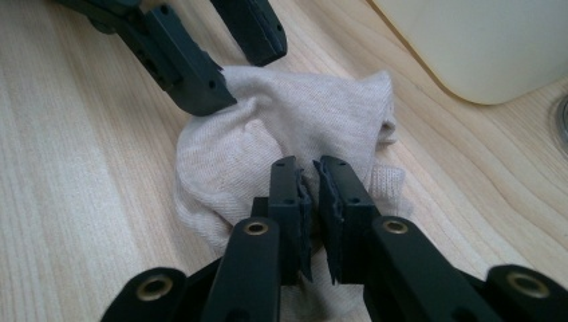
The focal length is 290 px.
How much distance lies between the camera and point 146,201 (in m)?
0.114

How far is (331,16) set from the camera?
172 millimetres

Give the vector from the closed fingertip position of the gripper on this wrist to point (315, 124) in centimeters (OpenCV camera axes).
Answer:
(0.1, -1.8, -2.4)

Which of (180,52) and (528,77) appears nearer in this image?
(180,52)

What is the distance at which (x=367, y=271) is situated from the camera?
7.0 cm

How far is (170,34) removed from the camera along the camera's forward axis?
0.319ft

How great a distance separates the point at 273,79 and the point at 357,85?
2.7cm

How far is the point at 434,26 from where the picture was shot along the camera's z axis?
0.142 meters

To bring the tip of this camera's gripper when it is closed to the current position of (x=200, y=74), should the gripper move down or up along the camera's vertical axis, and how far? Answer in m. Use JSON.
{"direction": "up", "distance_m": 0.038}

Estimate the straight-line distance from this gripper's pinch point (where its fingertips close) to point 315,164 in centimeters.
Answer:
2.5

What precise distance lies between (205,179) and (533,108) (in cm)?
17.6

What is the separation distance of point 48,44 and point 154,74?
0.081m

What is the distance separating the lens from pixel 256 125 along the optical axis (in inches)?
3.95

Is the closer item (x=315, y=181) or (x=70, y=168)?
(x=315, y=181)

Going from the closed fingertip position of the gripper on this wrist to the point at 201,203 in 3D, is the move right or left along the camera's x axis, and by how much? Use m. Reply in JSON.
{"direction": "left", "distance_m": 0.034}

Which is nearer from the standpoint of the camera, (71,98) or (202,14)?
(71,98)

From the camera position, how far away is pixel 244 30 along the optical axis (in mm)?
135

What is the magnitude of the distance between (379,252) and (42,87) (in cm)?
15.7

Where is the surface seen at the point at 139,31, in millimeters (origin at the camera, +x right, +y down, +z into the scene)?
(-49, -44, 98)

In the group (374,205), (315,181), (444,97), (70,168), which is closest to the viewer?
(374,205)

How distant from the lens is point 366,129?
8.7 centimetres

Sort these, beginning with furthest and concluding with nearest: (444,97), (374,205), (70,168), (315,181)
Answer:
(444,97) → (70,168) → (315,181) → (374,205)

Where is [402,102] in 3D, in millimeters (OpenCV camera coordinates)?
(61, -30, 149)

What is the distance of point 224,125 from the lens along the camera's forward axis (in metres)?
0.100

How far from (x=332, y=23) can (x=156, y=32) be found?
0.109 metres

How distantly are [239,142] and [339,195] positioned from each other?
4.0 centimetres

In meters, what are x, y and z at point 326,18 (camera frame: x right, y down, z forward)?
(0.025, -0.084, 0.171)
